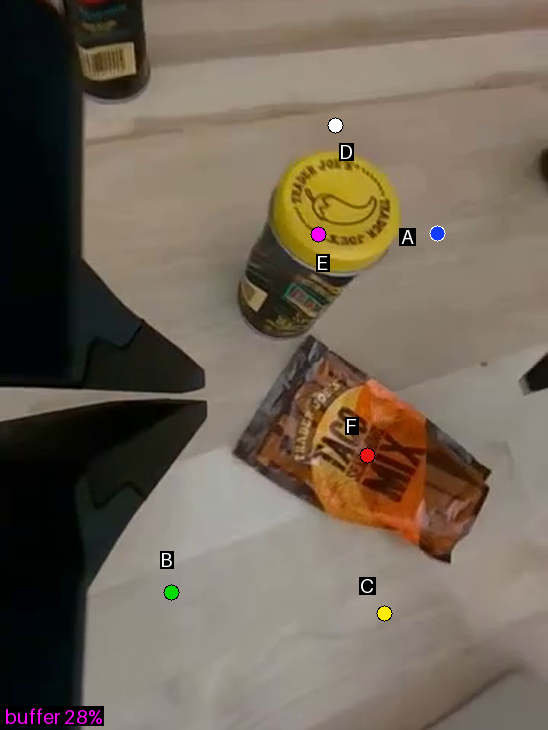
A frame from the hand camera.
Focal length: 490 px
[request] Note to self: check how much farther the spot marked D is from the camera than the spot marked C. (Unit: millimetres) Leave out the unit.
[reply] 57
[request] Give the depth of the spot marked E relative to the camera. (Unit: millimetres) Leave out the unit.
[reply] 173
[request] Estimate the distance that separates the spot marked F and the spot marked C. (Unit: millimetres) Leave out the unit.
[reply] 81
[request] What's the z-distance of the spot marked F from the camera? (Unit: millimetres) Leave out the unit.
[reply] 267
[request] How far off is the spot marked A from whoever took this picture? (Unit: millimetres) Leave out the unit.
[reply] 316
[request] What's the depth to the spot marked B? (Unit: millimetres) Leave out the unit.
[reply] 239
